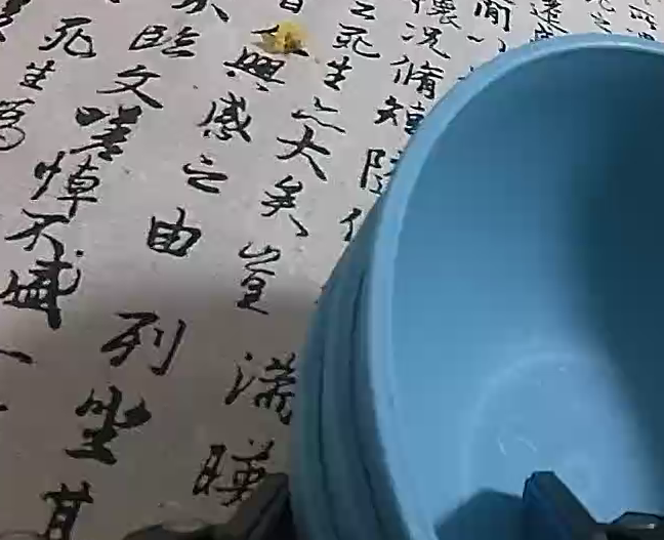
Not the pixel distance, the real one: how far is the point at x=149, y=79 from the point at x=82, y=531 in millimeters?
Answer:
150 millimeters
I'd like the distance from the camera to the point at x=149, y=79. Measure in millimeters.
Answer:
252 millimeters
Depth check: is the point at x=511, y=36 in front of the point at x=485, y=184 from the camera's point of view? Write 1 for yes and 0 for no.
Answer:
0
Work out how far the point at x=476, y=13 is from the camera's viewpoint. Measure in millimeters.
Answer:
341 millimeters
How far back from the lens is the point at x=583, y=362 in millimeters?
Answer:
177 millimeters
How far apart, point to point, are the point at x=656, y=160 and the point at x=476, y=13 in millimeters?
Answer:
201 millimeters
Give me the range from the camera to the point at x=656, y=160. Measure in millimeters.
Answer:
163 millimeters
